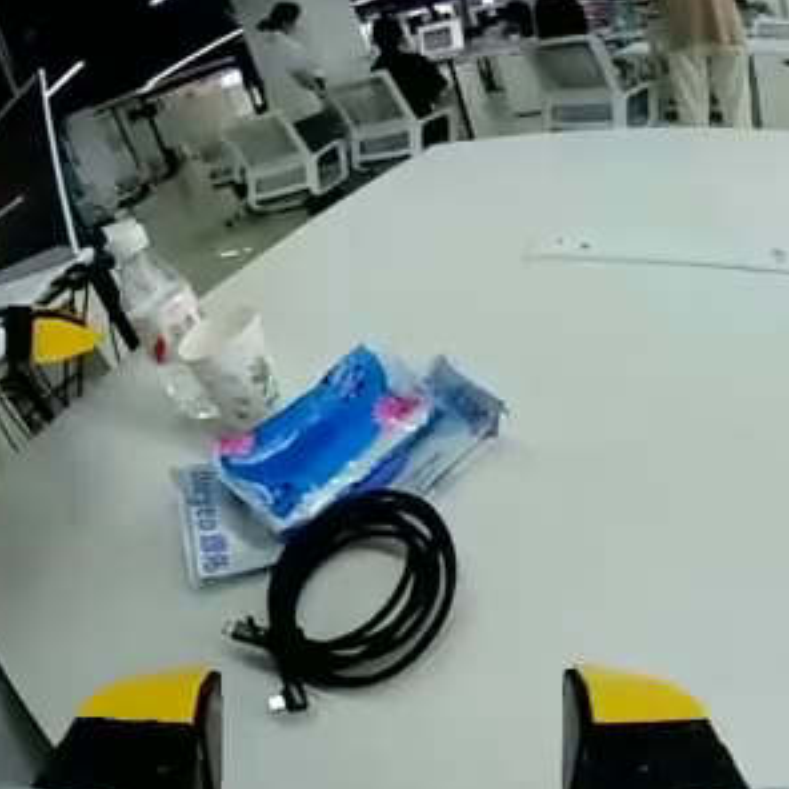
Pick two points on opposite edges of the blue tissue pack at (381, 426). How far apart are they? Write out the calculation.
True span ~ 15.5 cm
Edges: (255, 511), (460, 373)
Apparent span = sqrt((460 - 255)**2 + (511 - 373)**2) = 247 px
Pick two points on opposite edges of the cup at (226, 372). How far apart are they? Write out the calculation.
True span ~ 5.6 cm
Edges: (204, 388), (265, 346)
Apparent span = sqrt((265 - 204)**2 + (388 - 346)**2) = 74 px
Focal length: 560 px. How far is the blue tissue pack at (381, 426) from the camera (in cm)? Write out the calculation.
Depth = focal length * true span / apparent span = 560 * 15.5 / 247 = 35.1 cm
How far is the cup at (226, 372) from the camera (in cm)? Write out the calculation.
Depth = focal length * true span / apparent span = 560 * 5.6 / 74 = 42.4 cm
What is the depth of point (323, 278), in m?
0.657
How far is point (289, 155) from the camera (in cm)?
294.6
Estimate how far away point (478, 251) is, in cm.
58.2
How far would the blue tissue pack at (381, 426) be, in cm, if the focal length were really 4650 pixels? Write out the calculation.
Depth = focal length * true span / apparent span = 4650 * 15.5 / 247 = 291.8 cm
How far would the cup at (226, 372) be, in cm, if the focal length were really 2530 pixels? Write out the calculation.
Depth = focal length * true span / apparent span = 2530 * 5.6 / 74 = 191.5 cm
